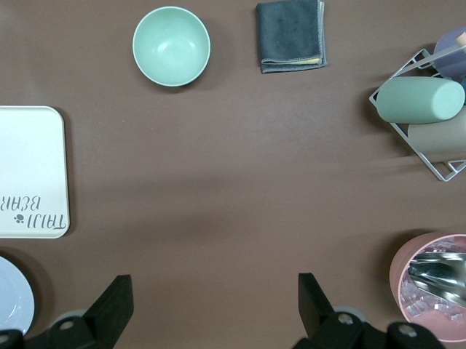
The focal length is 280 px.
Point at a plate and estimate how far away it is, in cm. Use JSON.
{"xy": [33, 159], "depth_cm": 55.9}
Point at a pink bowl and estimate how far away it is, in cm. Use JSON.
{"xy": [447, 330], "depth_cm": 51.2}
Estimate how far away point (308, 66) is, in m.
0.53
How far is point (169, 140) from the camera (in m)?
0.56
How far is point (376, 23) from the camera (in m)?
0.53
